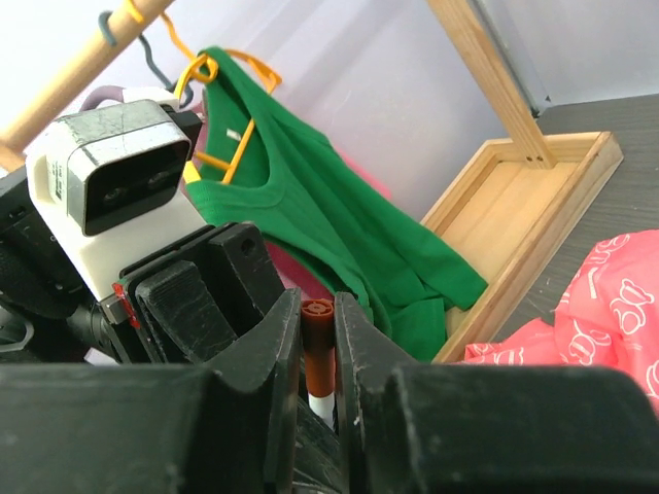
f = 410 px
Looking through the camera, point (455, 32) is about 57.0 cm away.
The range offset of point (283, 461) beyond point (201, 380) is 4.3 cm.
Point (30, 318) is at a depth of 23.3 cm.
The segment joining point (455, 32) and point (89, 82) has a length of 47.7 cm.
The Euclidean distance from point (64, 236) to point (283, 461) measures 12.7 cm.
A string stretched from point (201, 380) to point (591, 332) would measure 45.8 cm.
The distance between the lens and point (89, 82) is 39.8 cm.
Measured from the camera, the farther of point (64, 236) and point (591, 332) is point (591, 332).
